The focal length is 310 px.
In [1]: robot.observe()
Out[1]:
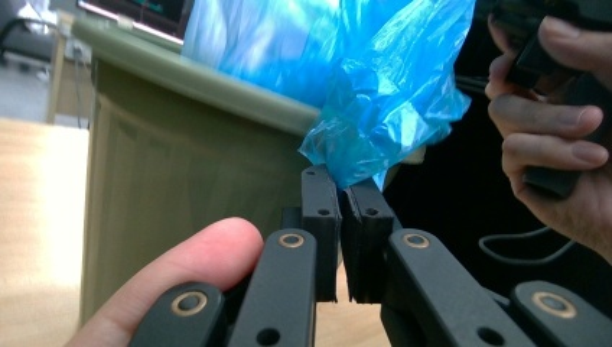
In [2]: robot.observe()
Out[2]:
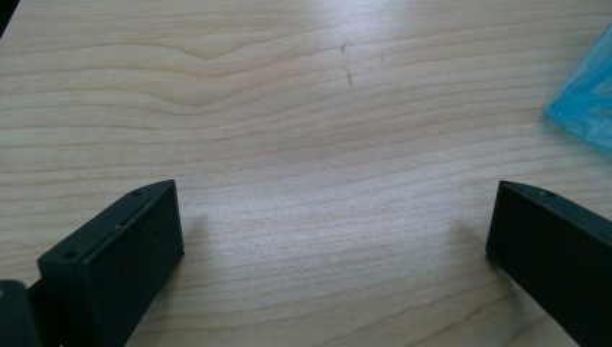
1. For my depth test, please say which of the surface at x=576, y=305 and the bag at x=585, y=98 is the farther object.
I think the bag at x=585, y=98.
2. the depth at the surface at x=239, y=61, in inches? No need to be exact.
It's about 5 in away.
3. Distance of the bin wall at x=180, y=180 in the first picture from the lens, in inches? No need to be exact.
5 in.
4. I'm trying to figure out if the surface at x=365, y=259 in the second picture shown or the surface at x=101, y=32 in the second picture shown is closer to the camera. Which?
The surface at x=365, y=259 in the second picture shown, it seems.
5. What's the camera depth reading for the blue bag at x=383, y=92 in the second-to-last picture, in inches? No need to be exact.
It's about 4 in away.
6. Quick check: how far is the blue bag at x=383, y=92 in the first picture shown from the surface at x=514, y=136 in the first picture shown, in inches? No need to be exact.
The distance is about 5 in.
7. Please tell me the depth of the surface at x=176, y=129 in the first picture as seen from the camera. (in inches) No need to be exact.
It's about 5 in away.
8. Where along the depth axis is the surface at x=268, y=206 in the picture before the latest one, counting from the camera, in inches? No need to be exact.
Roughly 5 in from the viewpoint.
